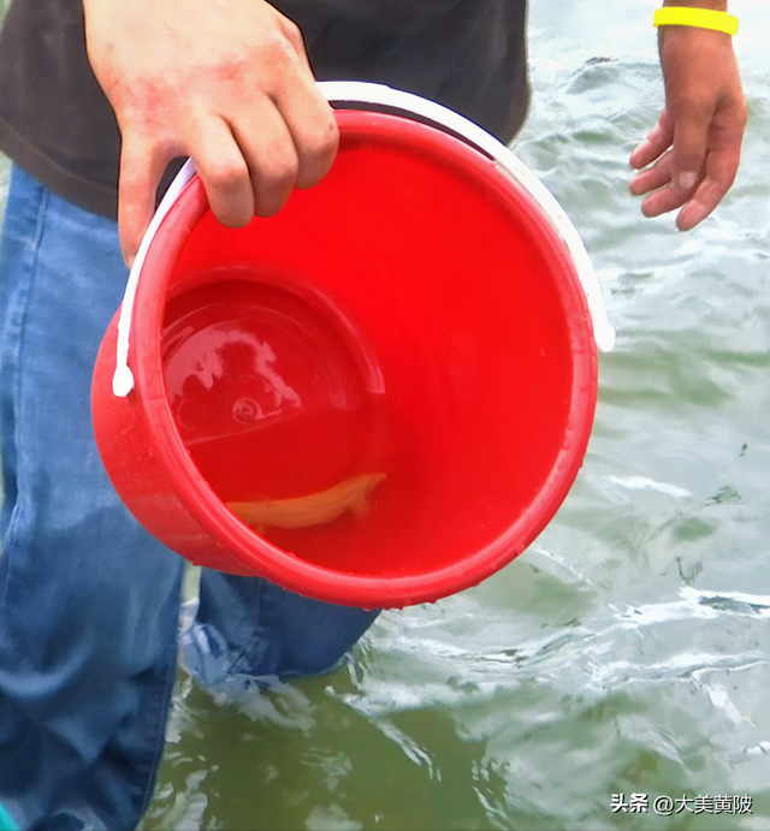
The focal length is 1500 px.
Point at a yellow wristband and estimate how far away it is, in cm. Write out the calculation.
Location: (696, 18)
Opposite edges: (653, 15), (736, 23)
Size in the image = √((736 - 653)² + (23 - 15)²) = 83 px
Physical size ≈ 6.5 cm
Distance from the camera = focal length × physical size / size in the image = 1500 × 6.5 / 83 = 117.5 cm
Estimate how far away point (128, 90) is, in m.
0.871
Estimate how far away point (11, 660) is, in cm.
109.5
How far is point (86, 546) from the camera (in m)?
1.077
